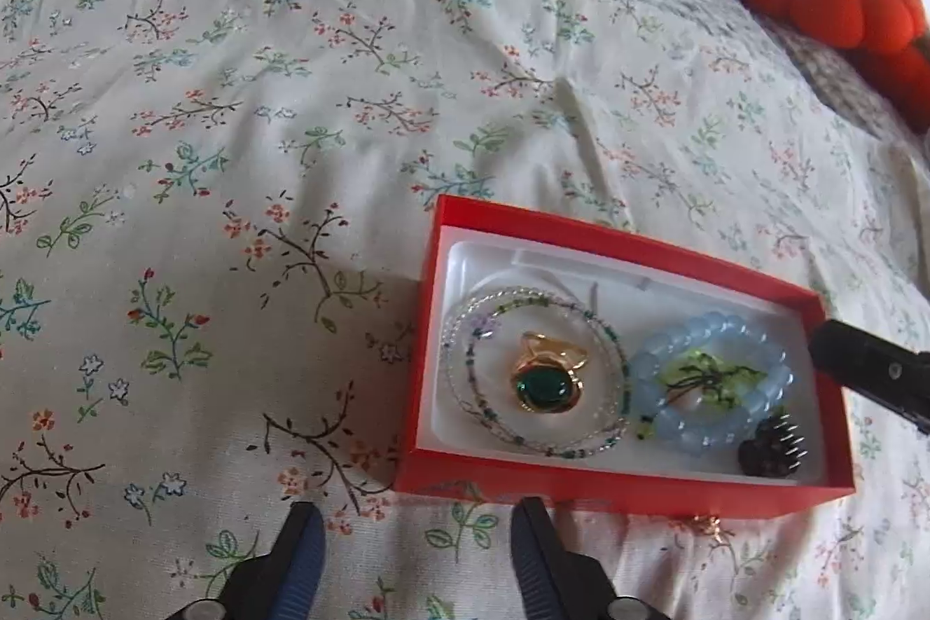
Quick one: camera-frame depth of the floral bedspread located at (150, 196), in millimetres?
Somewhere near 210 millimetres.

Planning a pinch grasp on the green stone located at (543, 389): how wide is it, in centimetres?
It measures about 1.9 centimetres.

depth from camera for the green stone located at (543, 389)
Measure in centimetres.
Somewhere near 15.9 centimetres.

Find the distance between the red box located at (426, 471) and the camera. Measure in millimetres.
Around 152 millimetres.

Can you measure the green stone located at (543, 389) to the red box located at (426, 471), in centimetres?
About 4.5 centimetres, straight-line.

